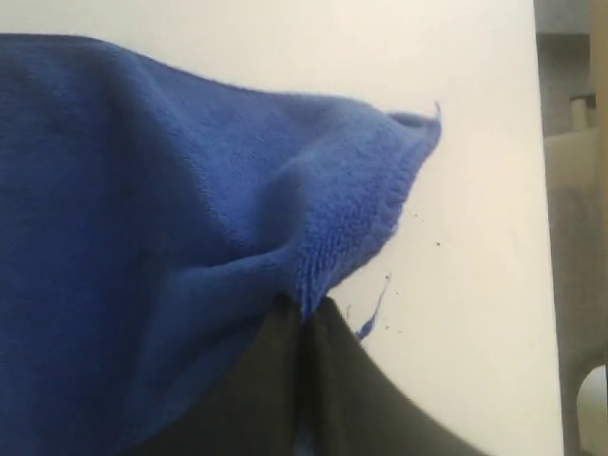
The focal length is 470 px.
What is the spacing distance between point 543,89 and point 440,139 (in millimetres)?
93

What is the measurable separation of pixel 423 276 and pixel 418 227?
2.8 cm

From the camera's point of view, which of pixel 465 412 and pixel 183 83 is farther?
pixel 465 412

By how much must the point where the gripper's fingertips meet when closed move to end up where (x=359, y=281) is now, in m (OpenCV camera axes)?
(0.032, 0.008, 0.136)

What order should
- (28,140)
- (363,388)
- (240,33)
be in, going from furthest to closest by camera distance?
(240,33)
(28,140)
(363,388)

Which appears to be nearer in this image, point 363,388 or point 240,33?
point 363,388

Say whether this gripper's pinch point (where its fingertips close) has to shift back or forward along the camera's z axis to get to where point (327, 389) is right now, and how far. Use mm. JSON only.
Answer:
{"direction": "back", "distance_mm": 43}

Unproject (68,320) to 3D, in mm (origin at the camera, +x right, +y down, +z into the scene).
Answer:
(-104, 50, 211)

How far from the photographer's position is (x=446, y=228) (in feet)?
0.888

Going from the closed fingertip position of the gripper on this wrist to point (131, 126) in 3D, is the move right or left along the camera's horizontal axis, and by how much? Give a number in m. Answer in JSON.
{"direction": "left", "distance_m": 0.076}

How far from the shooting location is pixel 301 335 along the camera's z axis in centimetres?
10.1

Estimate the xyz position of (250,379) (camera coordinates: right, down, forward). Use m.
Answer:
(-0.009, 0.028, 0.078)

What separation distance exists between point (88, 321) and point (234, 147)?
0.102 m

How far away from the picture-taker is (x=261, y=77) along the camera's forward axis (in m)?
0.244

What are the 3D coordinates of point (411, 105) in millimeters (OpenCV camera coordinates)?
(62, -59, 266)

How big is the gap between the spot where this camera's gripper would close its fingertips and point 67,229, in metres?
0.140

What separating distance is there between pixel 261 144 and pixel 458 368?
0.559 feet

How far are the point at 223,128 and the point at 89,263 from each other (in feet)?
0.283

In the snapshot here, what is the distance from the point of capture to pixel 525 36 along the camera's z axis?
28.7 cm

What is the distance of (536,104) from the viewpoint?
0.288 meters

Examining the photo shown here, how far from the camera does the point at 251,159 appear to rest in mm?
218

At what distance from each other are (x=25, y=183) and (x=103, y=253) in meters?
0.044

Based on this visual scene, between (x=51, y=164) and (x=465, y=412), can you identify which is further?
(x=465, y=412)

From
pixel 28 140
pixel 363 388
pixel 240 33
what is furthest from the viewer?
pixel 240 33

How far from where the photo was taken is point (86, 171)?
21.4 centimetres

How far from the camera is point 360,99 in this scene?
258 mm

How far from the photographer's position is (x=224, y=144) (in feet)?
0.714
